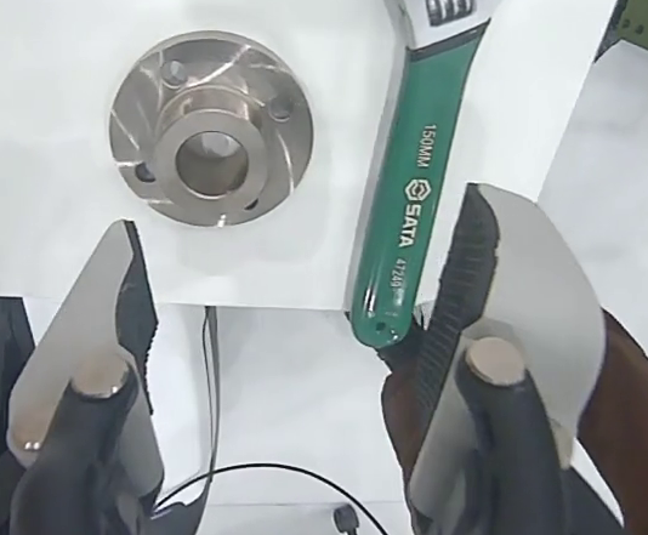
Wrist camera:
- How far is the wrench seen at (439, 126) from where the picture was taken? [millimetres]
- 163 mm
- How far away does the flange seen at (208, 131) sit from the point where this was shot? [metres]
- 0.141 m
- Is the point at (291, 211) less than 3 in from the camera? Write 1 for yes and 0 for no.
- 0
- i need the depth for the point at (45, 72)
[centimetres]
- 14.8 cm
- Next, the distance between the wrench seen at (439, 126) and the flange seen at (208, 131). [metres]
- 0.065 m
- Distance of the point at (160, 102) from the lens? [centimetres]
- 14.7 cm
